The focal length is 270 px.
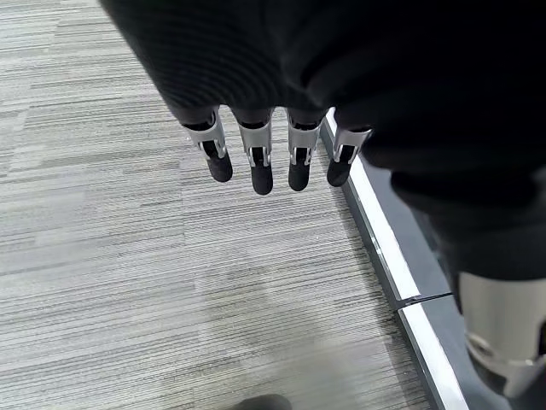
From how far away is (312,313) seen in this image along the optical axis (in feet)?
1.715

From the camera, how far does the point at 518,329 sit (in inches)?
2.92

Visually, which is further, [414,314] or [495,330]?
[414,314]

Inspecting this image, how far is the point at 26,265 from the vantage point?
515 millimetres

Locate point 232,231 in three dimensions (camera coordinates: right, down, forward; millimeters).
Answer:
(-103, 25, 587)

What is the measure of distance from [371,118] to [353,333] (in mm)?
522

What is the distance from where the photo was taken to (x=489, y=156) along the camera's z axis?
0.057 metres

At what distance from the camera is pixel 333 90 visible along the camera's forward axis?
2.52 inches

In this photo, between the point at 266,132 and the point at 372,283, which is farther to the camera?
the point at 372,283

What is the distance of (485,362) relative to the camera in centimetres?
8.6

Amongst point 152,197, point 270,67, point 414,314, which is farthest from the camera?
point 152,197

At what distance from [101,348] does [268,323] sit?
29.2 centimetres

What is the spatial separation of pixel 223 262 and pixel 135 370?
232 mm

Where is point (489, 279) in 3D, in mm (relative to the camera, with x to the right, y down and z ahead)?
(56, 16, 71)

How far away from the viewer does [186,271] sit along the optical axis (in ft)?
1.766

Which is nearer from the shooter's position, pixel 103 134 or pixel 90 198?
pixel 90 198

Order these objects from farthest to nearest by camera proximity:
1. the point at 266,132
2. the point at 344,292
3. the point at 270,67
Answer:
the point at 344,292 > the point at 266,132 > the point at 270,67

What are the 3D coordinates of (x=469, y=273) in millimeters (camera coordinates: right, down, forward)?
(53, 15, 74)

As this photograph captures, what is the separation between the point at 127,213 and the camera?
58.4 centimetres

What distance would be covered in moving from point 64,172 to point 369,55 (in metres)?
0.763

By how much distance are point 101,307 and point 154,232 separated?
16.6cm

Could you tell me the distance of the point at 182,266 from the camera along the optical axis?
1.779 ft

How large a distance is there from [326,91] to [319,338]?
511 mm
